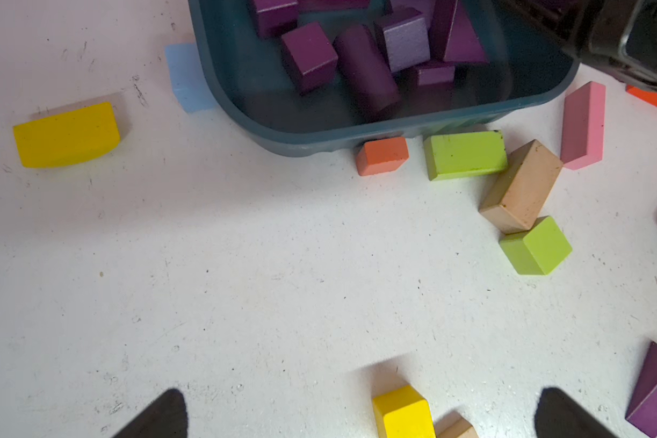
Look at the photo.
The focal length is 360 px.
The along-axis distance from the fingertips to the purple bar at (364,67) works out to 20 centimeters.
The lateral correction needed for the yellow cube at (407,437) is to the right.
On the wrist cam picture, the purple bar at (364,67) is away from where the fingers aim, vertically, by 6 centimeters up.
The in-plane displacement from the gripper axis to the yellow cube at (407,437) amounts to 3 centimeters right and 12 centimeters down.
